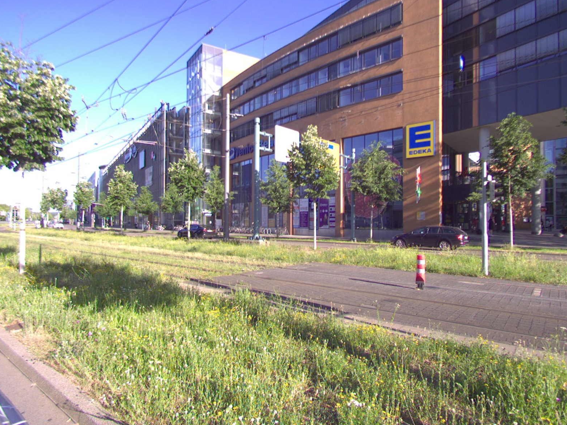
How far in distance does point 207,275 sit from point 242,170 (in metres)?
47.9

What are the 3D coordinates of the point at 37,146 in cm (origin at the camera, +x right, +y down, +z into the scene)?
(-578, -151, 833)

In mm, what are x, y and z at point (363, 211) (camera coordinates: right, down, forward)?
(8162, -74, 37117)

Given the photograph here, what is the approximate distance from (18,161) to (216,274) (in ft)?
19.4

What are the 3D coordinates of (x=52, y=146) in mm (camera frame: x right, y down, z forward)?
(-5428, -1503, 8313)

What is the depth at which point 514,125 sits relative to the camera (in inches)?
873

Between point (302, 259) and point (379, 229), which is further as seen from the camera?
point (379, 229)

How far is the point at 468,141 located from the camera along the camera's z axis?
37.9 metres

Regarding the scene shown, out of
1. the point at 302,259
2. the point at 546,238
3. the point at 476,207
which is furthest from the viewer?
the point at 476,207

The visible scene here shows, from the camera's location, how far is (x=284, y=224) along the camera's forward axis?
45514mm

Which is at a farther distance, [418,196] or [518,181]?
[418,196]

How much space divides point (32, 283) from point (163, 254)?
437 inches

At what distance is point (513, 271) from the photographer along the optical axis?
35.9 feet

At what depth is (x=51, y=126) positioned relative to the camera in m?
8.20

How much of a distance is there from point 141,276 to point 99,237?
27284mm

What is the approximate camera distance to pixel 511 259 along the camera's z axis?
1310 cm

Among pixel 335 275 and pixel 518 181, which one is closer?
pixel 335 275

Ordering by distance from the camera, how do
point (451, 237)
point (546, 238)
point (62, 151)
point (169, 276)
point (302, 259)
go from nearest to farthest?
point (62, 151) → point (169, 276) → point (302, 259) → point (451, 237) → point (546, 238)

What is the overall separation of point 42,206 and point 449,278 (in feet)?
205

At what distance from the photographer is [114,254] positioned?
18473 millimetres

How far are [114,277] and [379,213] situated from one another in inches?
1180

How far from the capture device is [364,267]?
13.2 meters

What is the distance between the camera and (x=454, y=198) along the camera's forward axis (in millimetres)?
36260
